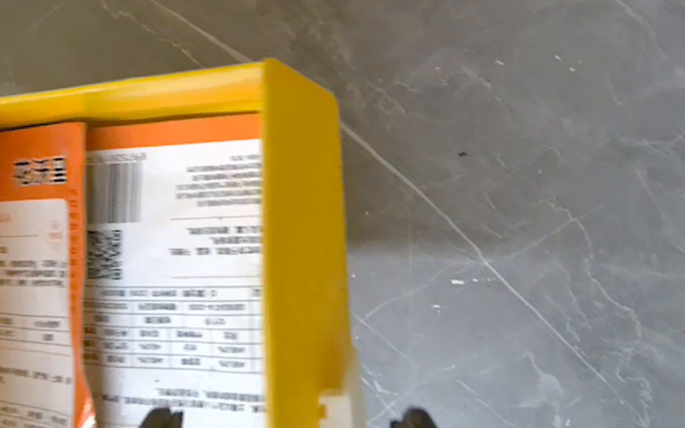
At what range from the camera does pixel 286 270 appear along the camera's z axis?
0.146 metres

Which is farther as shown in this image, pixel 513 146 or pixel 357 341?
pixel 357 341

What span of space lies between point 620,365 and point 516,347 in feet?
0.155

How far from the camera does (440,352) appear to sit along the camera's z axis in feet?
1.130

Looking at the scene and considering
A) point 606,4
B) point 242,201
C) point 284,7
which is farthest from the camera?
point 284,7

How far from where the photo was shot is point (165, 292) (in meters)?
0.201

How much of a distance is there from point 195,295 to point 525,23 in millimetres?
227

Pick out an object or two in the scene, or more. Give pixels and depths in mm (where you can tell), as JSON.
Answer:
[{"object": "open drawer", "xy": [305, 215]}, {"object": "seed bags", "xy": [181, 269], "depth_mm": 199}]

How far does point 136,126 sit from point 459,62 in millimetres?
197

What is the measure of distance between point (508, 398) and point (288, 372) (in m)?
0.223

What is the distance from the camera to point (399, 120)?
34.0cm

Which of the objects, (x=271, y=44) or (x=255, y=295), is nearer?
(x=255, y=295)

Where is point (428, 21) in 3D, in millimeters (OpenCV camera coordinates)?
(49, -104, 332)

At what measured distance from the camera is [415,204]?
13.46 inches

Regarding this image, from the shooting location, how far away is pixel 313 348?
15.5 cm

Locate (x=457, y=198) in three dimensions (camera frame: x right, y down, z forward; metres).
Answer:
(0.061, -0.011, 0.336)

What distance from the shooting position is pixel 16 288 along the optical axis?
206 millimetres

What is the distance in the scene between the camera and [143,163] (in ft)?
0.653
